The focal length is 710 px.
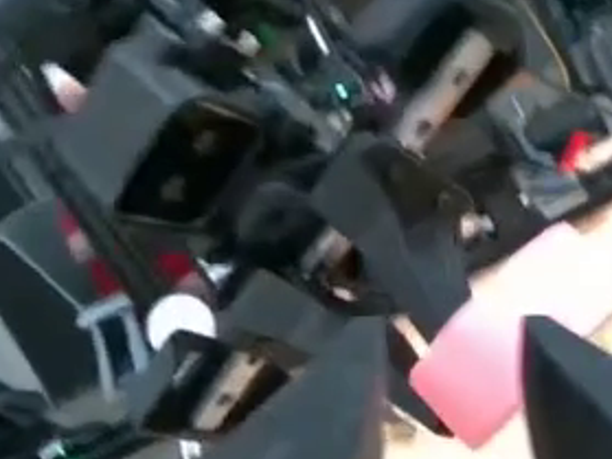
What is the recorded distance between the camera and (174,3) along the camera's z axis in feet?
0.717

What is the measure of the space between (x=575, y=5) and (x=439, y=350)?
3863mm

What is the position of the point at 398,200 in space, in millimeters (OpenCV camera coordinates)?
(26, -8, 201)

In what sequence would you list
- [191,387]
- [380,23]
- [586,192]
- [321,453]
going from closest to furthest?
[321,453], [380,23], [191,387], [586,192]

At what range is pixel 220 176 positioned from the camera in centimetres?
22.8

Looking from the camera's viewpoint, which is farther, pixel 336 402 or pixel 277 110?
pixel 277 110

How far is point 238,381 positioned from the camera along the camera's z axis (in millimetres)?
257

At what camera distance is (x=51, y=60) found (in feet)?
0.758

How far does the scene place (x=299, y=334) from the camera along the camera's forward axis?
0.720ft

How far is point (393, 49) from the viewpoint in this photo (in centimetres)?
22.6

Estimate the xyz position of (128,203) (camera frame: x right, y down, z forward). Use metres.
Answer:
(-0.050, -0.008, 0.216)

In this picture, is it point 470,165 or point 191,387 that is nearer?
point 191,387

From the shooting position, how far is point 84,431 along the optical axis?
87.6 centimetres

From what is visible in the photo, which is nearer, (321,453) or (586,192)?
(321,453)

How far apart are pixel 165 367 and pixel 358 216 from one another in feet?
0.308

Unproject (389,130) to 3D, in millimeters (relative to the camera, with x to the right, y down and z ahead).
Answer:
(27, -32, 228)

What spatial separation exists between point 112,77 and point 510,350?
135 mm

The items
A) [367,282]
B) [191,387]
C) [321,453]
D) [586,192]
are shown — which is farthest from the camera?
[586,192]

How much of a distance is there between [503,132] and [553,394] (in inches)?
26.09

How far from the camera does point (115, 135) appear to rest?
0.694ft

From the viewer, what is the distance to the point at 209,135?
0.219 metres

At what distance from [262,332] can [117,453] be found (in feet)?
2.275

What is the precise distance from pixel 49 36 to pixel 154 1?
3.6 cm
